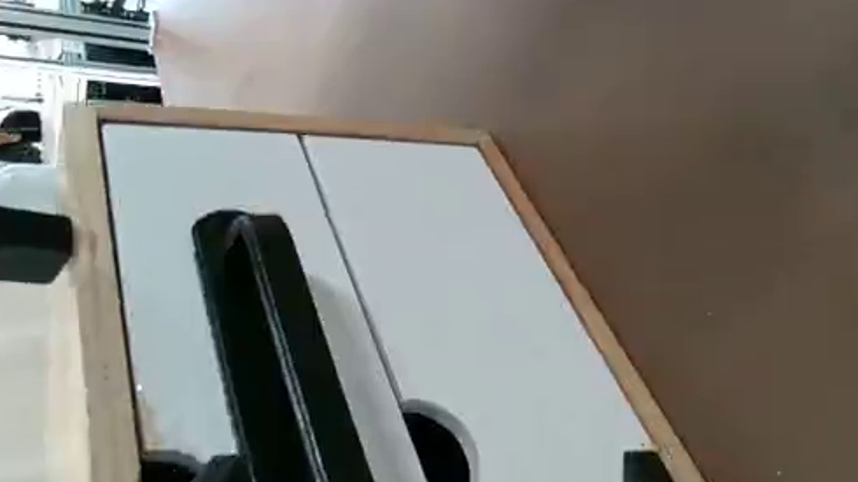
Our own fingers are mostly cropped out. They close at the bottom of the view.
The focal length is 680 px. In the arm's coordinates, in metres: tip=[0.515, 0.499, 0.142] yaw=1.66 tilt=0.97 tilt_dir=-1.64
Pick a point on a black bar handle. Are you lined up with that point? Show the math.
Black bar handle: pixel (282, 377)
Spot straight below the gripper: (791, 377)
Error right in the image ≈ -0.061 m
Error up in the image ≈ 0.010 m
Image right, in the arm's axes = (cos(yaw), sin(yaw)) = (cos(1.66), sin(1.66)) = (-0.089, 0.996)
Image up, in the arm's axes = (-sin(yaw), cos(yaw)) = (-0.996, -0.089)
Move = error right · image right + error up · image up = -0.061 · (-0.089, 0.996) + 0.010 · (-0.996, -0.089) = (-0.005, -0.062) m
New position = tip + move = (0.515, 0.499) + (-0.005, -0.062) = (0.510, 0.437) m
Distance to move = √((-0.005)² + (-0.062)²) = 0.062 m
Lined up (within 0.02 m)? 0.062 ≥ 0.02, so no
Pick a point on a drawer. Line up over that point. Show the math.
Drawer: pixel (442, 377)
Spot straight below the gripper: (791, 377)
Error right in the image ≈ -0.079 m
Error up in the image ≈ -0.002 m
Image right, in the arm's axes = (cos(yaw), sin(yaw)) = (cos(1.66), sin(1.66)) = (-0.089, 0.996)
Image up, in the arm's axes = (-sin(yaw), cos(yaw)) = (-0.996, -0.089)
Move = error right · image right + error up · image up = -0.079 · (-0.089, 0.996) + (-0.002) · (-0.996, -0.089) = (0.009, -0.079) m
New position = tip + move = (0.515, 0.499) + (0.009, -0.079) = (0.524, 0.420) m
Distance to move = √(0.009² + (-0.079)²) = 0.080 m
Lined up before moving (within 0.02 m)? 0.080 ≥ 0.02, so no
